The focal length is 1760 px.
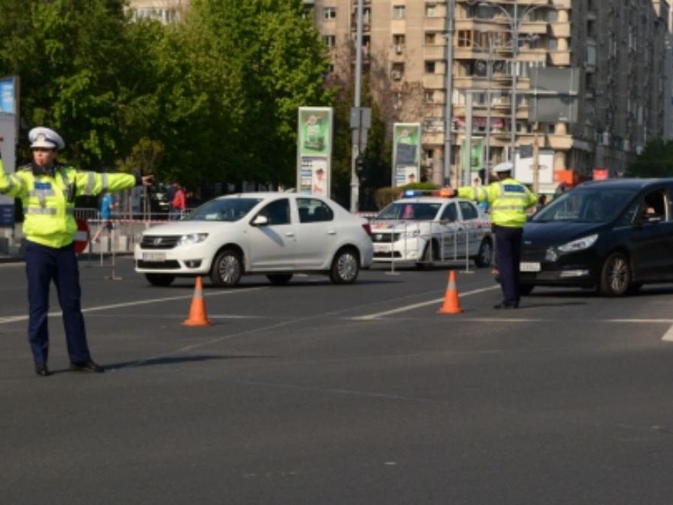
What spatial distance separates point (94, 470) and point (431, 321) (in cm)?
1120

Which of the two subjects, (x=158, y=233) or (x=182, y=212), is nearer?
(x=158, y=233)

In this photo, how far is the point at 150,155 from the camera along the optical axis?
7759cm

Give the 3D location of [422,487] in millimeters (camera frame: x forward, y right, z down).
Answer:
(8329, 408, 1110)

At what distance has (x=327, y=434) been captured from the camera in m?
10.2

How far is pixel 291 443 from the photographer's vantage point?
9774mm

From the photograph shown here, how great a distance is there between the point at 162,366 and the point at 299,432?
405 centimetres

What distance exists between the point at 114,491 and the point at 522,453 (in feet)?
7.73

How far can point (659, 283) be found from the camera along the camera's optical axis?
83.5 ft

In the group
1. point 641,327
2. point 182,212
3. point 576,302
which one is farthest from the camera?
point 182,212

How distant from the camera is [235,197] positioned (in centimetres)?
2880

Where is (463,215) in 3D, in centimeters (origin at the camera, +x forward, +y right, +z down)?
(3888, 281, -81)

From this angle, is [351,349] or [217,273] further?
[217,273]

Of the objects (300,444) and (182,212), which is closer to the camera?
(300,444)

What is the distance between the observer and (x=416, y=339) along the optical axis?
17.1 metres

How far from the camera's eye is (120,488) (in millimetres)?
8284

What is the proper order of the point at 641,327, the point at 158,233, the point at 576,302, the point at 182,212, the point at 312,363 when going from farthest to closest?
the point at 182,212
the point at 158,233
the point at 576,302
the point at 641,327
the point at 312,363

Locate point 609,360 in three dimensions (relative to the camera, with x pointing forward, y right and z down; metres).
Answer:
(14.79, 2.30, 0.91)

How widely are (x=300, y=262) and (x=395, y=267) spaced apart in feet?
34.2

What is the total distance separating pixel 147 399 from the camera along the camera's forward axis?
11846mm

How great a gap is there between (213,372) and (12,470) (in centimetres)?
483

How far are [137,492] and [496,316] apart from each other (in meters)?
12.6

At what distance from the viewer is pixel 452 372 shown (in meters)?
13.7
